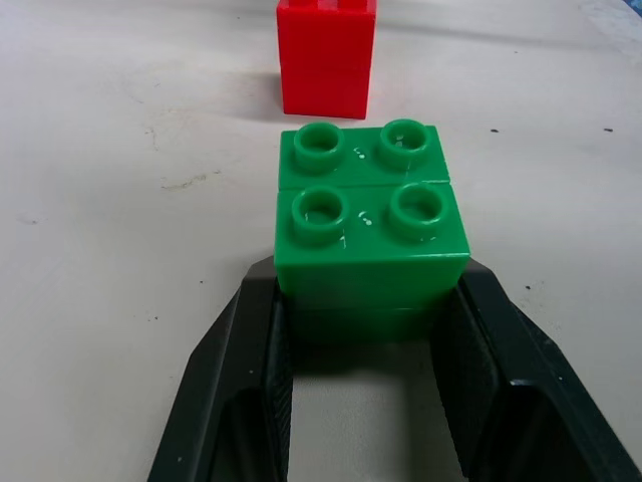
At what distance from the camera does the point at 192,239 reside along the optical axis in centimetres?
11.8

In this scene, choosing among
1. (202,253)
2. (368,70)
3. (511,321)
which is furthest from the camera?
(368,70)

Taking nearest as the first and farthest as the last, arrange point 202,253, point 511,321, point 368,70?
point 511,321, point 202,253, point 368,70

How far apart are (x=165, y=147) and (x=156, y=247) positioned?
0.165 ft

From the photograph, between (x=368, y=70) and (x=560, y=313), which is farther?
(x=368, y=70)

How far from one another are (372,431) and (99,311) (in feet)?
0.24

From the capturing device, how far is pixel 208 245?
0.12 metres

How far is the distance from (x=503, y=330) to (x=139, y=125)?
0.15 m

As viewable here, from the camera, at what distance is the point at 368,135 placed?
87 millimetres

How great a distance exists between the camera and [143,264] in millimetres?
112

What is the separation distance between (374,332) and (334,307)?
0.01m

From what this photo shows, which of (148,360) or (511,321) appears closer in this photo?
(511,321)

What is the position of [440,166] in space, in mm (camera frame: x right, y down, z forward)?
(25, -16, 81)

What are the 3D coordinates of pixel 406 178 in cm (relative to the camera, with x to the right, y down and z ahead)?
(1.7, -1.3, 7.8)

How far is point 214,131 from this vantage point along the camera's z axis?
0.509ft

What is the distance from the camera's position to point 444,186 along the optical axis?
3.05 inches

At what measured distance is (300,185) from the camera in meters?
0.08

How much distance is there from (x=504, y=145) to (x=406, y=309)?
0.312 feet

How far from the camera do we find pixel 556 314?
99mm

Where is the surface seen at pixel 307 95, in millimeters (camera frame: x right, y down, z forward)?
(-5, -56, 151)

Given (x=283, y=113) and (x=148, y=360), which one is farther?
(x=283, y=113)

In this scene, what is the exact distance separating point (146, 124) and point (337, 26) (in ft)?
0.28

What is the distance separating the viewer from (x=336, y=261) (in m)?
0.07
